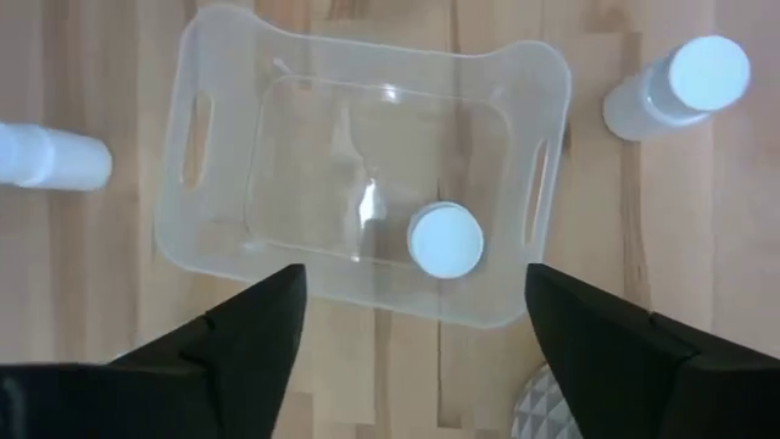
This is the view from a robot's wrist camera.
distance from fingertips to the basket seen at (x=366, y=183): 6.8 in
